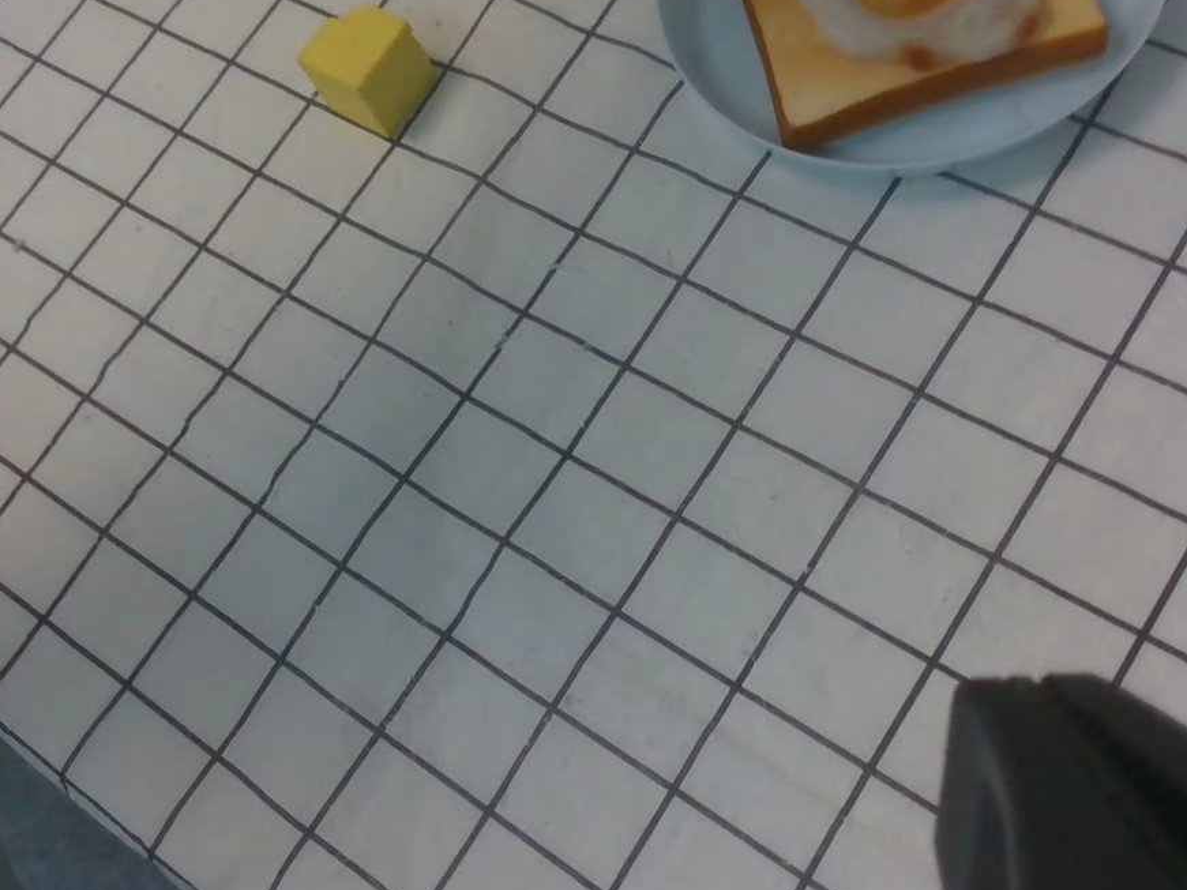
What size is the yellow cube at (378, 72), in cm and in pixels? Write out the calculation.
Actual size ≈ 4.8 cm
Edges: (321, 28), (418, 103)
Size in pixels = √((418 - 321)² + (103 - 28)²) = 123 px
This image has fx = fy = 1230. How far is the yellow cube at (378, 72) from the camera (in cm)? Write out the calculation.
Distance from the camera = focal length × actual size / size in pixels = 1230 × 4.8 / 123 = 48.0 cm
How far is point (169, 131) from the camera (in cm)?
55.3
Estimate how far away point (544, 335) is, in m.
0.470
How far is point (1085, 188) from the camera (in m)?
0.436
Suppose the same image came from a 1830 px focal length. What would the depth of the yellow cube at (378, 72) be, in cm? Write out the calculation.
Distance from the camera = focal length × actual size / size in pixels = 1830 × 4.8 / 123 = 71.4 cm
